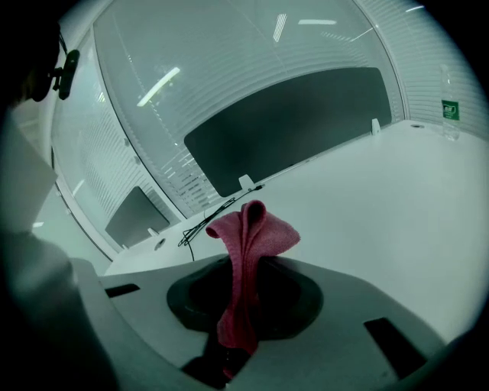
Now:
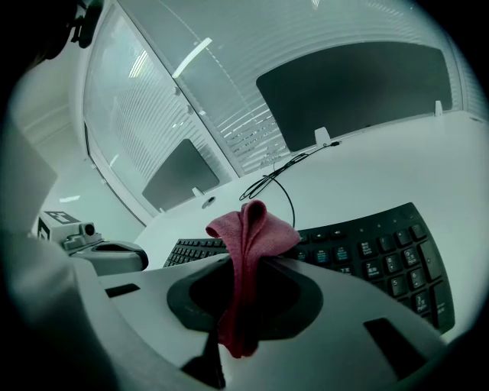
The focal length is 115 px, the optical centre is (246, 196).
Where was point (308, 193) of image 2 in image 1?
[217, 245]
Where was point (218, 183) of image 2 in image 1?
[168, 224]
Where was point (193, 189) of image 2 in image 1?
[149, 229]
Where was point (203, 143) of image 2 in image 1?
[151, 190]
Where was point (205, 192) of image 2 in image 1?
[160, 232]
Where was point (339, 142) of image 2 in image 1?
[262, 185]
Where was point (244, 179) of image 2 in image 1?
[190, 221]
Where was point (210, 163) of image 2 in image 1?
[159, 207]
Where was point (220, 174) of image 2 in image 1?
[169, 216]
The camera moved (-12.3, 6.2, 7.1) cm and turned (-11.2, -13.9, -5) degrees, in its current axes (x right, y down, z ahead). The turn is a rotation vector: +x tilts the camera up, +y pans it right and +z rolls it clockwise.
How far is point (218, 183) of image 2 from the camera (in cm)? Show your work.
Same point in image 1: (168, 224)
Lens distortion: too large to triangulate
Estimated depth ≈ 50.3 cm
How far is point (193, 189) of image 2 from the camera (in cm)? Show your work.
Same point in image 1: (149, 229)
Lens distortion: too large to triangulate
Estimated depth ≈ 55.6 cm
